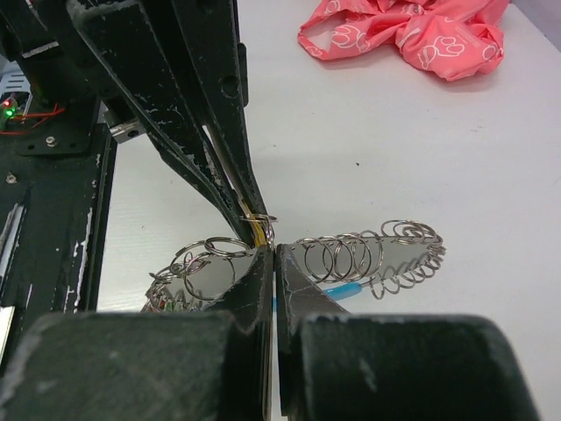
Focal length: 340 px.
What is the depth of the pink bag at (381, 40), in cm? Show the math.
Actual span ≈ 30.1 cm
Endpoints: (299, 40), (502, 40)
Span in the image = 502 − 299 = 203 px
Distance from the camera = focal length × actual span / span in the image = 340 × 30.1 / 203 = 50.4 cm
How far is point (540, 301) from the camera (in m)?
0.325
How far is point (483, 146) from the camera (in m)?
0.434
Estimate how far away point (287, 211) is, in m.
0.349
